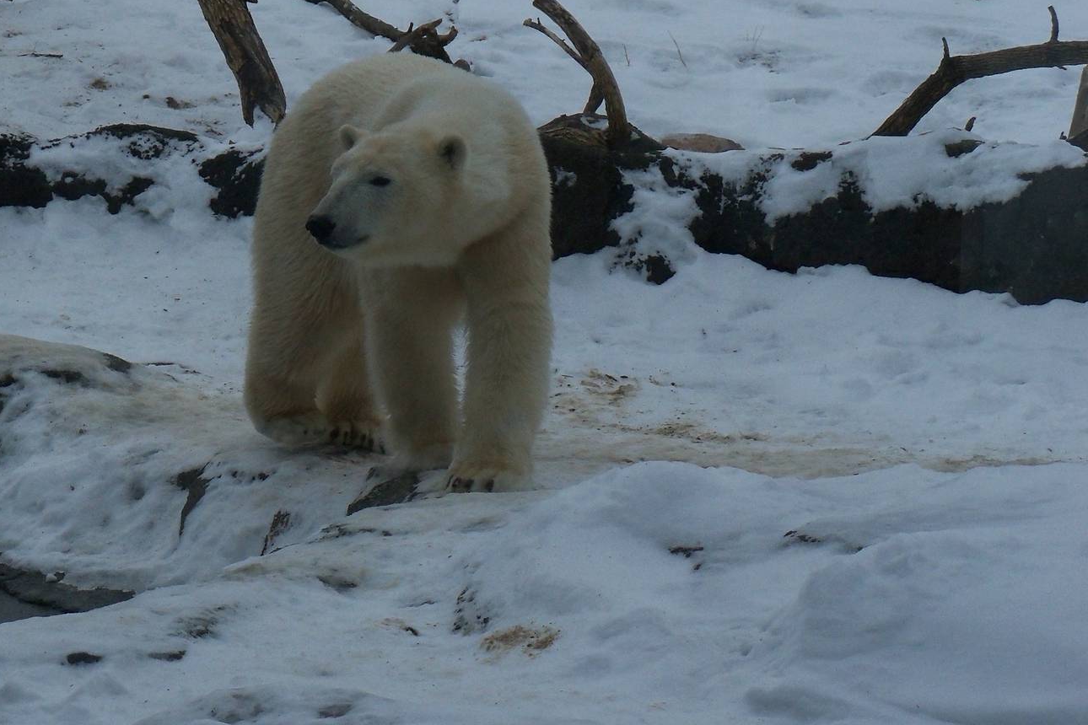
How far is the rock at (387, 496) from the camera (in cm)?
1090.0
